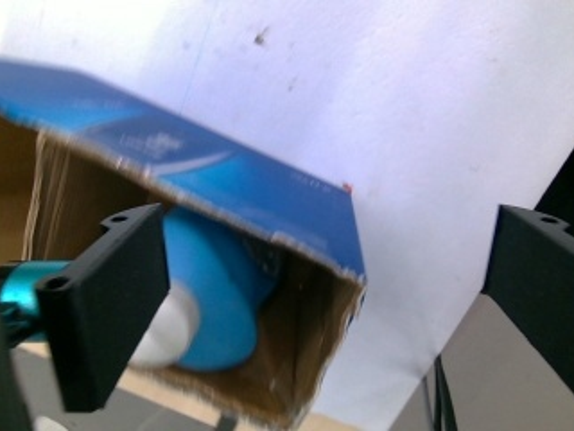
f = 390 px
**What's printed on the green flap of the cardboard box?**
The flap is blue, with lighter blue shapes and faint print.

**Quick one: depth of the spot at (210, 297)?**
17.1 cm

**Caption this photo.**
Gripper over an open cardboard box by a white surface

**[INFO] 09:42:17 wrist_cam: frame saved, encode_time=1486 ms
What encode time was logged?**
The logged encode time was 1486 ms.

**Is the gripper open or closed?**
The gripper is open, with its two black fingers wide apart.

**Distance of the spot at (56, 72) from the lens?**
26.8 cm

